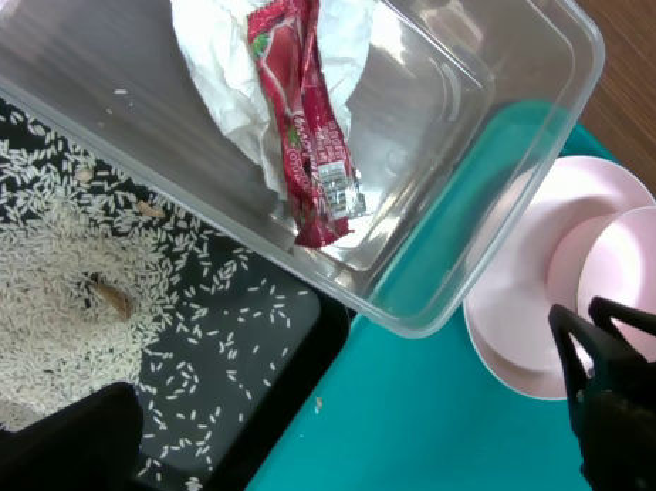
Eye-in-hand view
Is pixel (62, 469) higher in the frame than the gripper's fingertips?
no
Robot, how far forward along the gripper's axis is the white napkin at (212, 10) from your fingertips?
19.6 cm
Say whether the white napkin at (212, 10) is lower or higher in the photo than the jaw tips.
higher
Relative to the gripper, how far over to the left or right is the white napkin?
left 7.9 cm
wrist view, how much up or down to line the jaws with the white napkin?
up 7.7 cm
